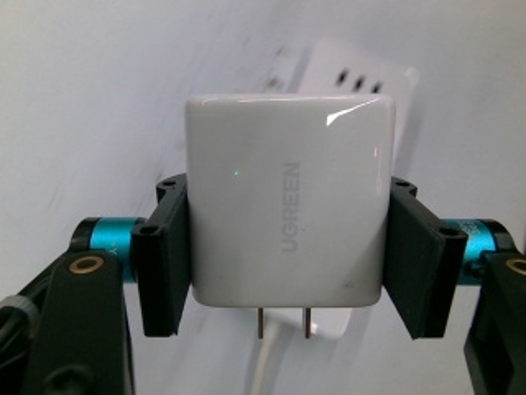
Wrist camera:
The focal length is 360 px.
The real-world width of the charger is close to 0.049 m.
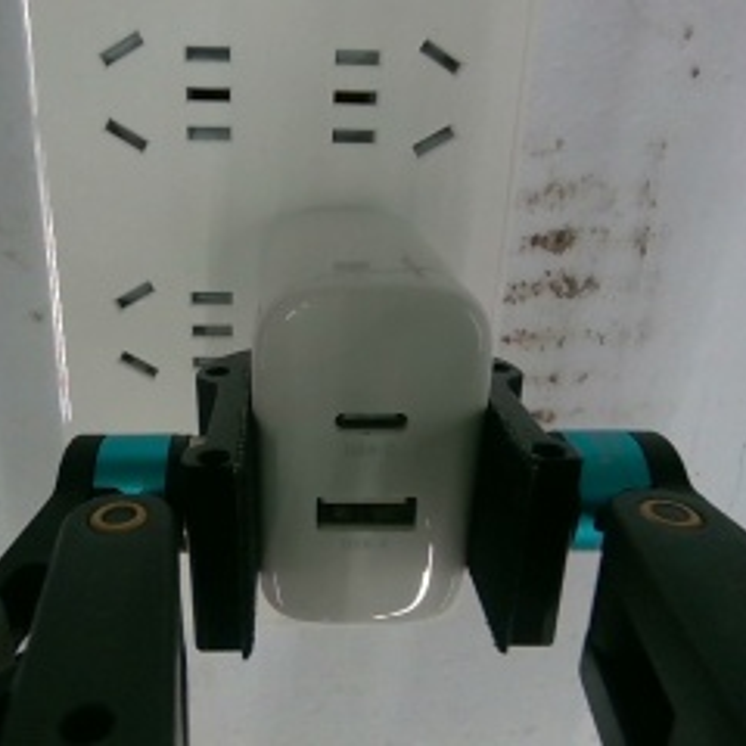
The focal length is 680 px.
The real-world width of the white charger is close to 0.030 m.
